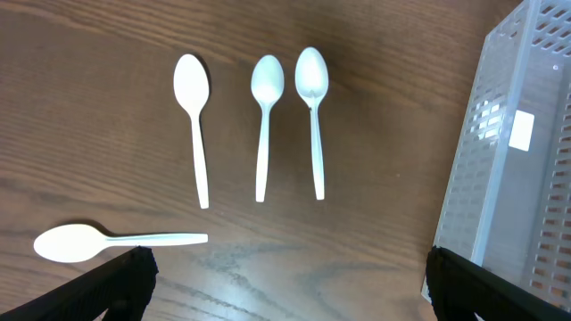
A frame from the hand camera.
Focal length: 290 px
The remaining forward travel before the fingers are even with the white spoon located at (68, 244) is 16 centimeters.
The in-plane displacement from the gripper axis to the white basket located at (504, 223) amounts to 24 centimeters to the right and 13 centimeters down.
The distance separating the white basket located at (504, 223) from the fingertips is 33 centimeters.
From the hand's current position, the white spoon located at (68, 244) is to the left.
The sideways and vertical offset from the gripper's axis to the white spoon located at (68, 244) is 23 centimeters to the left and 14 centimeters down.
